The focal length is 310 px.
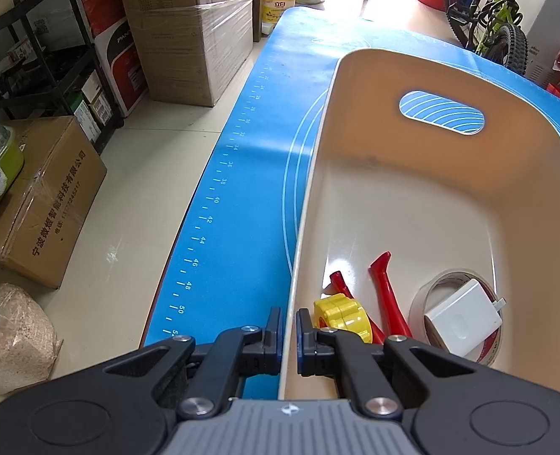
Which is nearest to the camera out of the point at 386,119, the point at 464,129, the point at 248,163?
the point at 386,119

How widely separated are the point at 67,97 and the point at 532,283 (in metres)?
1.01

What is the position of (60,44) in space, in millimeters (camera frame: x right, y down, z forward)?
(-644, -541, 632)

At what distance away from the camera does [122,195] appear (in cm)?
79.6

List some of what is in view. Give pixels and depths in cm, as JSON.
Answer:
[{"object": "red plastic handles", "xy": [387, 296], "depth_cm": 22.5}, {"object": "yellow ribbed wheel", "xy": [342, 316], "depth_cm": 18.2}]

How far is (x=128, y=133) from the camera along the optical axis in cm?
90.5

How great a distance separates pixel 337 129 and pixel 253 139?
0.285 feet

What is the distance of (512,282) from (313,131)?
0.793 feet

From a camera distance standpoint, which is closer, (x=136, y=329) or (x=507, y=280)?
(x=507, y=280)

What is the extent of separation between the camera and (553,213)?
7.18 inches

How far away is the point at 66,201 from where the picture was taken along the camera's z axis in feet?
2.17

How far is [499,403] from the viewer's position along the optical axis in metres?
0.05

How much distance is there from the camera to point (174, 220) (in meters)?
0.76

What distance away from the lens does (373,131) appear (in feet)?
0.85

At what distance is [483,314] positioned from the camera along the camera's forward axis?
0.19m

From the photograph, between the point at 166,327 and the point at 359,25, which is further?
the point at 359,25

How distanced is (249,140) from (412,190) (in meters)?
0.16

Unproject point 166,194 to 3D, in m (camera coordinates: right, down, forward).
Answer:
(-0.303, -0.089, 0.798)
